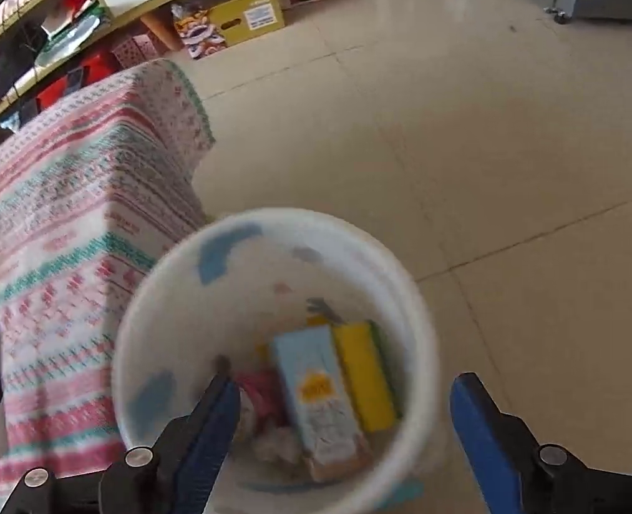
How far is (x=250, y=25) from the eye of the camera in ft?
2.910

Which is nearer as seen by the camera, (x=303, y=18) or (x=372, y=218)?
(x=372, y=218)

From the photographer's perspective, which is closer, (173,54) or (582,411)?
(582,411)

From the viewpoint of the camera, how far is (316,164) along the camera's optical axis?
66.2 centimetres

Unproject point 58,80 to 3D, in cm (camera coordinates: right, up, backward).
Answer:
(-77.9, 53.6, -87.4)

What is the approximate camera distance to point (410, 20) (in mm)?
843

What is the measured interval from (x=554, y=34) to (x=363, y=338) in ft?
3.249

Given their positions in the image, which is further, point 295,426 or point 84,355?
point 295,426

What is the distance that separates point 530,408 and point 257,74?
2.828 feet

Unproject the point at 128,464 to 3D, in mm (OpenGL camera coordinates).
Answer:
(-42, -44, -68)

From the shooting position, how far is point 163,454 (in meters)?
0.074

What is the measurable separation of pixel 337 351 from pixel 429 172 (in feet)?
1.360

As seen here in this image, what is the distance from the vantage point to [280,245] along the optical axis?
255 millimetres

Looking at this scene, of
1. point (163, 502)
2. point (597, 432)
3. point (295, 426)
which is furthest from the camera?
point (597, 432)

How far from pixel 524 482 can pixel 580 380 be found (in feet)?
1.601

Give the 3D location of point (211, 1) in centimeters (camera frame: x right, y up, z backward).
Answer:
(-31.5, 74.2, -90.9)

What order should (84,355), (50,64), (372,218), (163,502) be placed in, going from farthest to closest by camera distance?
(50,64), (372,218), (84,355), (163,502)

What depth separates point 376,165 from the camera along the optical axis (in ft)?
2.080

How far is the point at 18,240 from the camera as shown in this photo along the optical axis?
0.279 meters

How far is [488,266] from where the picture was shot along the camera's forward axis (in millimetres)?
514

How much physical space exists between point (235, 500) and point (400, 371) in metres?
0.162

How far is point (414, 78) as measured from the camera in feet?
2.383

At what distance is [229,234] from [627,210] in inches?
25.60
